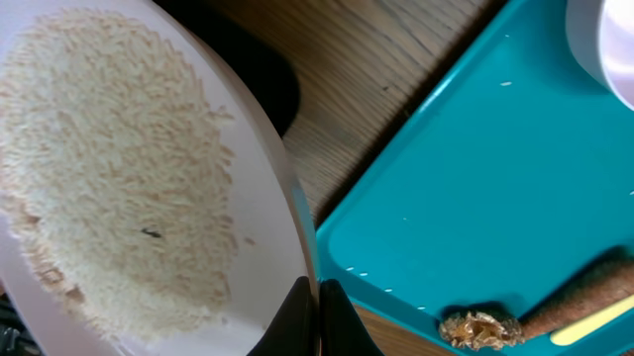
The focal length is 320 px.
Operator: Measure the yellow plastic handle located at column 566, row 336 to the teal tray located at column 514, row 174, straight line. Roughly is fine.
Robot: around 19 cm
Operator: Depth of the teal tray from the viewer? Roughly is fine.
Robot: around 22 cm
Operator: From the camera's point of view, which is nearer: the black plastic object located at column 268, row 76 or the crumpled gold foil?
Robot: the black plastic object
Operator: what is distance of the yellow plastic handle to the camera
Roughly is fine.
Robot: around 29 cm
